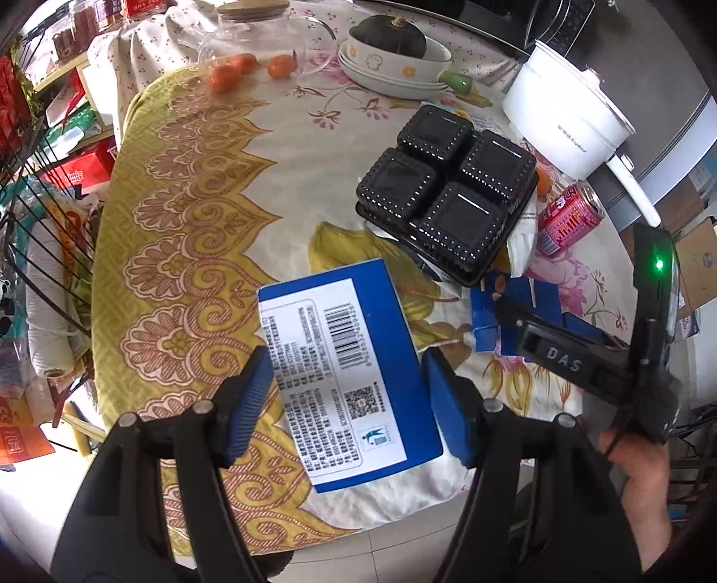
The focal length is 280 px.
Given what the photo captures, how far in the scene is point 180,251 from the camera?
0.181 metres

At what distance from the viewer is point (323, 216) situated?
8.49 inches

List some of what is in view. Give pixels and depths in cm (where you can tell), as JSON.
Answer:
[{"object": "white barcode label", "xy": [340, 372], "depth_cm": 10.9}, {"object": "glass jar", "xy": [265, 35]}, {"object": "wire rack", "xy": [44, 220]}, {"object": "dark squash", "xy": [395, 49], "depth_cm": 24.5}]

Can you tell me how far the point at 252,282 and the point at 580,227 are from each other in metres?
0.300

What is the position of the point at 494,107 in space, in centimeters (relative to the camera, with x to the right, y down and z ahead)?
(27.6, -32.7, 38.2)

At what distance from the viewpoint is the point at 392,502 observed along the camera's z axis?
14.0 centimetres

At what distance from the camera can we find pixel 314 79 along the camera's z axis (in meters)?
0.305

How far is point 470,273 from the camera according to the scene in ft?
0.566

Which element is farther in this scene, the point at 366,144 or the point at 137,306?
the point at 366,144

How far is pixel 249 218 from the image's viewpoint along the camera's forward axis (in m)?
0.203

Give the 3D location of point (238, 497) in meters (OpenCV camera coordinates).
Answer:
(-0.069, 0.137, 0.126)

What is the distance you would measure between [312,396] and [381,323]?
4.3 cm

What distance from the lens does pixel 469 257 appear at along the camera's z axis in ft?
0.513

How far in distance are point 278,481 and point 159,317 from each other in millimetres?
136

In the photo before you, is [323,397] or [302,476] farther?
[302,476]

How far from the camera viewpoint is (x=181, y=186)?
203mm

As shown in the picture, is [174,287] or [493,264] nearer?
[174,287]

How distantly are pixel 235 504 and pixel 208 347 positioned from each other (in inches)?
4.26
